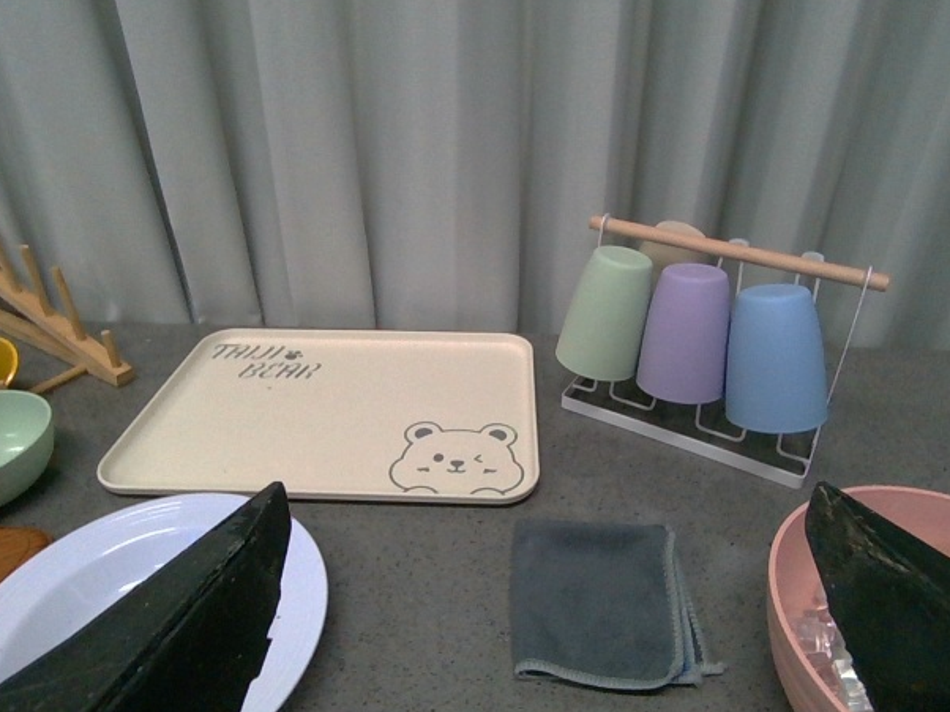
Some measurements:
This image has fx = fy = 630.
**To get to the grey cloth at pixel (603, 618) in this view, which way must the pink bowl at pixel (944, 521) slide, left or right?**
left

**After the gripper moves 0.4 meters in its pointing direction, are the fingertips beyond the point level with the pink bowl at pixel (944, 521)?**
yep

